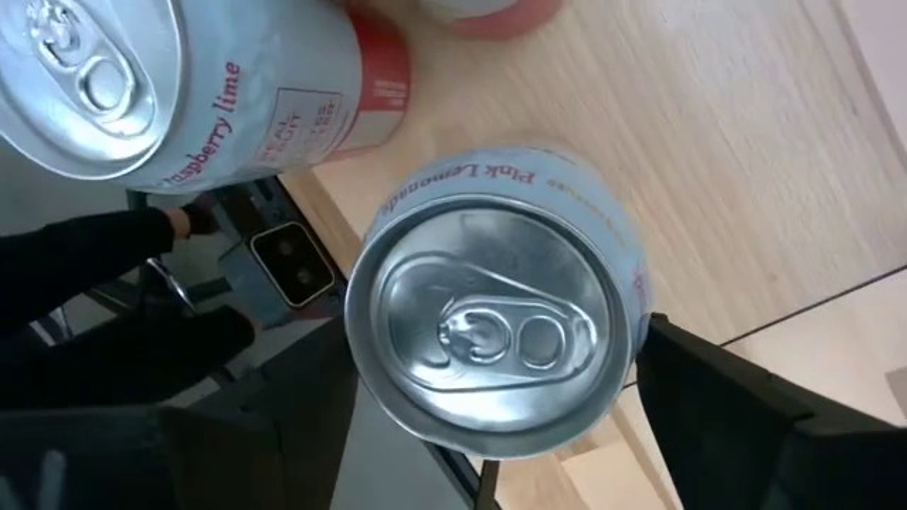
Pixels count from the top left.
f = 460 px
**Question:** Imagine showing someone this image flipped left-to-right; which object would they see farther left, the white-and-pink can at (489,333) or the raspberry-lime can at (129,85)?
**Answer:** the white-and-pink can

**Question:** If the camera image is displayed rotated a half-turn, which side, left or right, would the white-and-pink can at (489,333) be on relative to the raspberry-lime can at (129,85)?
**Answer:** left

